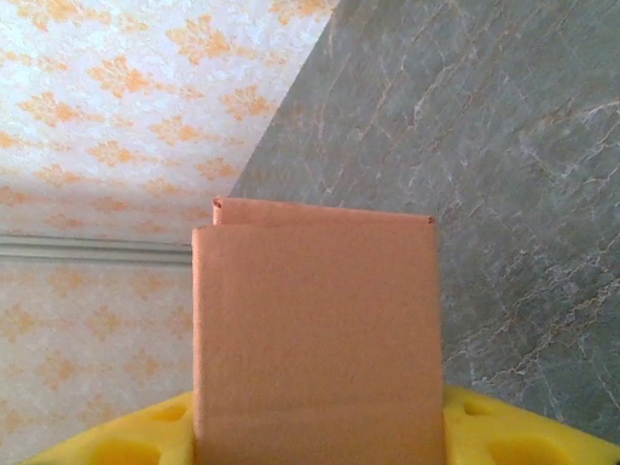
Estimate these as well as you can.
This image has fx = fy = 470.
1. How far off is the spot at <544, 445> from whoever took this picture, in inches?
Approximately 2.7 in.
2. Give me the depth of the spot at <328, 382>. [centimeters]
Approximately 7.4 cm.
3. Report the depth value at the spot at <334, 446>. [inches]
Approximately 2.9 in.
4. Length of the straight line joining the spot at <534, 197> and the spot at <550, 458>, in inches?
Approximately 5.9 in.
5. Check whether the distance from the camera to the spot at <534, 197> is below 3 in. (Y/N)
N.
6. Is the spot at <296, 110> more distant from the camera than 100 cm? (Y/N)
N.
